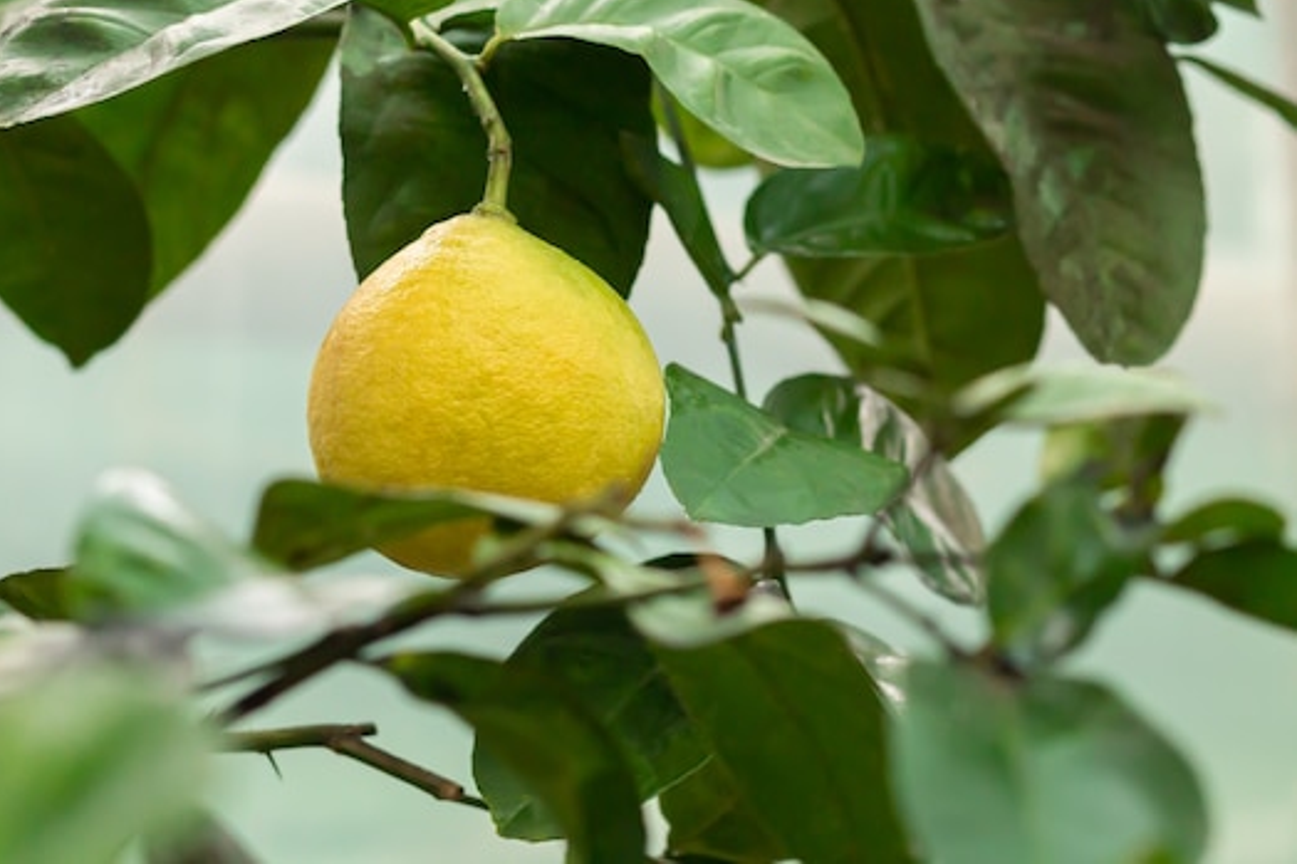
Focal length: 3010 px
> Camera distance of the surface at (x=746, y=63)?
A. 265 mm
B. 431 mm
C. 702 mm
C.
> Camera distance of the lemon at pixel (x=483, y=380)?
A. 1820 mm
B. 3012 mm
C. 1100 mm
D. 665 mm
D.
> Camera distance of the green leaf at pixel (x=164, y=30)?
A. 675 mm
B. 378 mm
A.
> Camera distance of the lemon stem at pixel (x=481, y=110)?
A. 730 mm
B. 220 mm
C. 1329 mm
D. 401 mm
A.
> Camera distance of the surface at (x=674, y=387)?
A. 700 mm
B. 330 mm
A.
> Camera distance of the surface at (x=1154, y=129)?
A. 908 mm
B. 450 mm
A.
